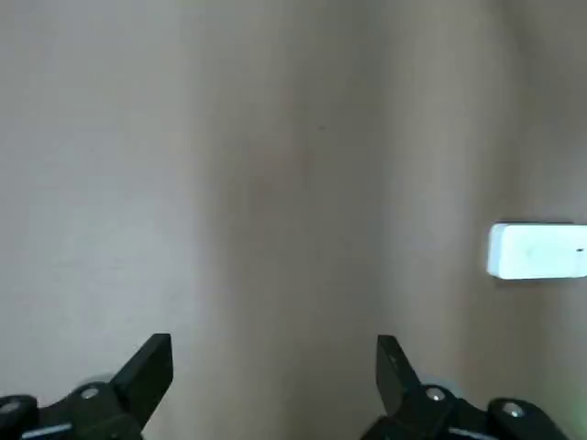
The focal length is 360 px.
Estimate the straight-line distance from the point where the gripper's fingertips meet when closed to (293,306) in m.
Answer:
0.36

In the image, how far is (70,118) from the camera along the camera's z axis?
41.7 centimetres

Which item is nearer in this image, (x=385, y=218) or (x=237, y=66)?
(x=237, y=66)

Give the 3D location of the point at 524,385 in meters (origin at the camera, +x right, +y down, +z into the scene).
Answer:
(0.408, 0.286, 0.628)

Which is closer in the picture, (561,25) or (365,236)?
(365,236)

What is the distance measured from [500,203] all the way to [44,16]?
0.67 meters

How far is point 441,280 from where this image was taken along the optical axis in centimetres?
56.3

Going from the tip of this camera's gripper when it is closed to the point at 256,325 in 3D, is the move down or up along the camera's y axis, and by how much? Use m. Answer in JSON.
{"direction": "down", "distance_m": 0.091}

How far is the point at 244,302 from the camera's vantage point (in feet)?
1.61

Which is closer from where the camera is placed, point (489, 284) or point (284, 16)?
point (284, 16)

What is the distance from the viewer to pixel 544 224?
56.6 centimetres

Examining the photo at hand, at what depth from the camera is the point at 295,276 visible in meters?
0.50

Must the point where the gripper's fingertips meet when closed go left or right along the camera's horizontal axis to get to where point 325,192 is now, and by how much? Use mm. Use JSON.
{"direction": "right", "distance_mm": 50}

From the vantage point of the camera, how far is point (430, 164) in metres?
0.54

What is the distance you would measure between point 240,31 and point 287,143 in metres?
0.15

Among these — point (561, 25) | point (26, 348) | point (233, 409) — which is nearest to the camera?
point (26, 348)

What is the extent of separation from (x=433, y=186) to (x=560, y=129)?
25.5cm

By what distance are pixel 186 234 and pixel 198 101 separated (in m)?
0.17

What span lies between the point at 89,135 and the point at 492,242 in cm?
59.9

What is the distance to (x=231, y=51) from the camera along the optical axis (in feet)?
1.48

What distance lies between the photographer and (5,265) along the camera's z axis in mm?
417

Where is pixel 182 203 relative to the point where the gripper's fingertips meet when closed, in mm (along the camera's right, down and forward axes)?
(-137, -78, 302)

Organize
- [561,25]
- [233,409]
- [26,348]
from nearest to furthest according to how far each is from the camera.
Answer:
[26,348]
[233,409]
[561,25]

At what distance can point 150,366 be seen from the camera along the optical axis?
122 mm

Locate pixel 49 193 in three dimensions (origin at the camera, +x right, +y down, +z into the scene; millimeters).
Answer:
(-293, -37, 420)

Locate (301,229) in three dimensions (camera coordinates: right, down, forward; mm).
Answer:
(9, 6, 499)

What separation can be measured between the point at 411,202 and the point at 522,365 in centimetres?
37.2
